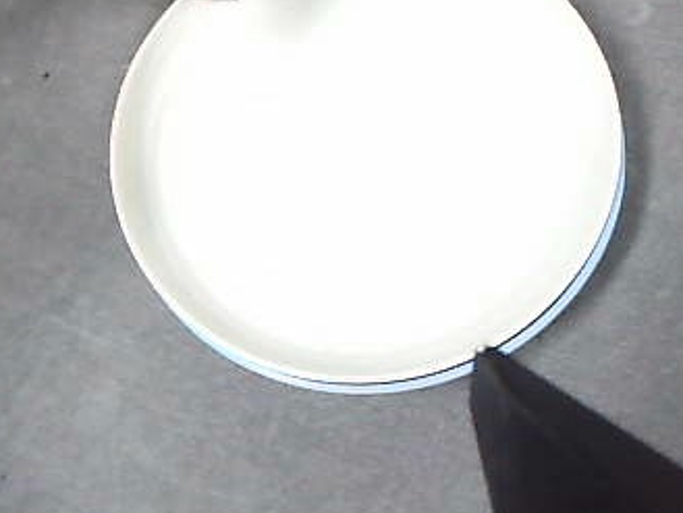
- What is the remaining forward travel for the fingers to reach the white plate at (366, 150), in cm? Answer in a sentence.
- Ignoring sideways offset, the white plate at (366, 150) is ahead of the fingertips along the gripper's axis by 27.4 centimetres.
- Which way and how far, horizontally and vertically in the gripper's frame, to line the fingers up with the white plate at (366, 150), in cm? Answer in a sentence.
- To line the gripper up with the white plate at (366, 150) in its own frame, it should move 5.9 centimetres right and 7.2 centimetres down.
